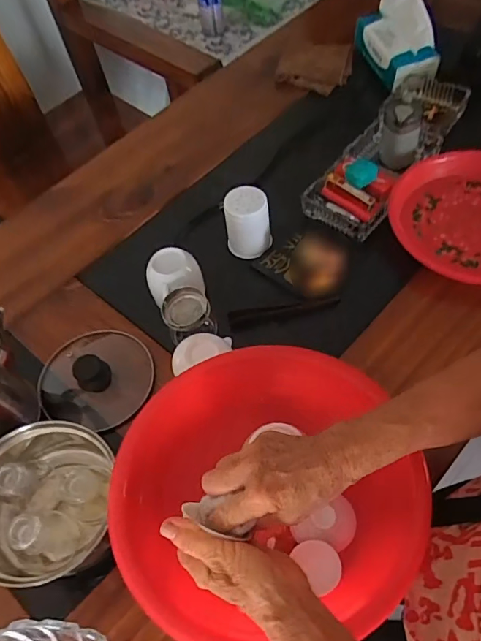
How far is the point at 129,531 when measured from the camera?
1.356 feet

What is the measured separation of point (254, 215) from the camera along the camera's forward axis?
0.672 meters

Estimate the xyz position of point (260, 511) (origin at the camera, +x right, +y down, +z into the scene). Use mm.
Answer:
(15, 142, 317)

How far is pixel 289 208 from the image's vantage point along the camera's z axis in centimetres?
79.6

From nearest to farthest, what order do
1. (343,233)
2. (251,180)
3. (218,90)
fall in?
(343,233), (251,180), (218,90)

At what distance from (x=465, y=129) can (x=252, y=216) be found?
0.570m

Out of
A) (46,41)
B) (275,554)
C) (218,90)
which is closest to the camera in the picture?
(275,554)

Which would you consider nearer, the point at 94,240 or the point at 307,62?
the point at 94,240

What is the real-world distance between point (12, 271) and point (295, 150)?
1.695 ft

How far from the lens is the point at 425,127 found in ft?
2.769

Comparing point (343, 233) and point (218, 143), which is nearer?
point (343, 233)

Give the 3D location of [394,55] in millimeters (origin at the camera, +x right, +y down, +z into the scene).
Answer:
(273, -449, 872)

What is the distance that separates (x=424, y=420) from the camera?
1.117 ft

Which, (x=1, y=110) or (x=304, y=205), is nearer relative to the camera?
(x=304, y=205)

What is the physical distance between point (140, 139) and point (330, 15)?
45.2cm

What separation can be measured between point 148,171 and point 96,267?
0.230 meters

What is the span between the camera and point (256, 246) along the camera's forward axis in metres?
0.708

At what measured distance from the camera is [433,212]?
716 millimetres

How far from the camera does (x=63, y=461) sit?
0.518 m

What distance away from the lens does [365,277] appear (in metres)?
0.639

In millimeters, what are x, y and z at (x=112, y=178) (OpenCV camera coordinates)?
(-224, -241, 885)

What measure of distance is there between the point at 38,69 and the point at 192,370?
4.793 feet

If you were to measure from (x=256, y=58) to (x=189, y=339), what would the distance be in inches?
25.79
